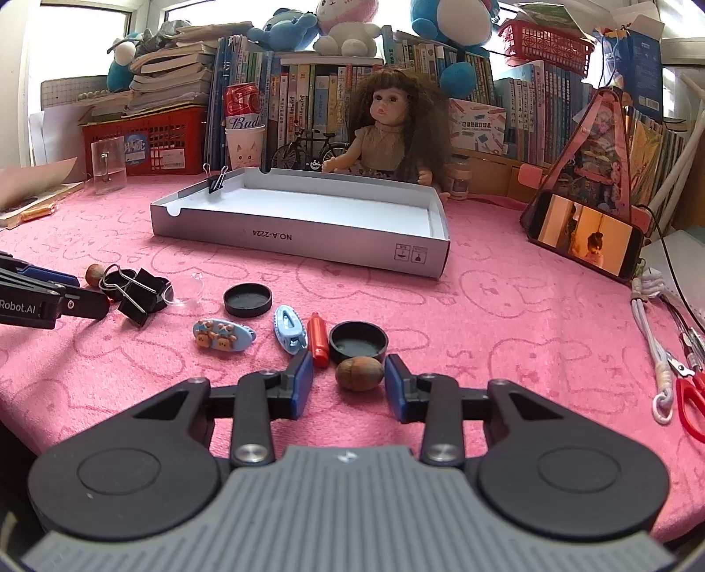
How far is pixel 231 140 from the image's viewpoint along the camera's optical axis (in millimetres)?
544

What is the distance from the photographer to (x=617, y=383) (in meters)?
0.168

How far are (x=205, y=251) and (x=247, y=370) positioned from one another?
16.3 cm

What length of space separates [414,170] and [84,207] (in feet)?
1.855

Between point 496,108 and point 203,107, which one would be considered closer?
point 496,108

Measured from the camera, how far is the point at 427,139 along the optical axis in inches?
18.99

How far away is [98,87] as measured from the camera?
57.5 cm

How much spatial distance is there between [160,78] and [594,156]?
0.819 meters

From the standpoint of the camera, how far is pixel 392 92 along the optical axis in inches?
18.23

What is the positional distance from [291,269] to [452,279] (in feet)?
0.461

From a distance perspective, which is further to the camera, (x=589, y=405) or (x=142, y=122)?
(x=142, y=122)

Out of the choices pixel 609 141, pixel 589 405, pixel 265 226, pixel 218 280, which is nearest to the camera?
pixel 589 405

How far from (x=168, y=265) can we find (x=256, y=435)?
24.4 cm

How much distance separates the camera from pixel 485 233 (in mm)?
409

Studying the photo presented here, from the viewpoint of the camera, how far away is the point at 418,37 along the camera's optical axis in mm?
530

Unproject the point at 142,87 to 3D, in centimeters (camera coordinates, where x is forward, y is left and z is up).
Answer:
(52.5, 45.7, 42.7)

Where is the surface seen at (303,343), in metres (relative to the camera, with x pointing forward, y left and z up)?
(0.181, 0.026, -0.035)

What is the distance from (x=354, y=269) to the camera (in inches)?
11.19

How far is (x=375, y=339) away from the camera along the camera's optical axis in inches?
7.57

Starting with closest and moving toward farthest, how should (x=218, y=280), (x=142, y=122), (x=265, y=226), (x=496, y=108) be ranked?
(x=218, y=280), (x=265, y=226), (x=496, y=108), (x=142, y=122)

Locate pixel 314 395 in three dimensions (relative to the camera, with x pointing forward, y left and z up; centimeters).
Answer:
(16.0, 1.8, -5.9)

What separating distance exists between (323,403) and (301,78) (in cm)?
63.1

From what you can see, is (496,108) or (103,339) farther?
(496,108)
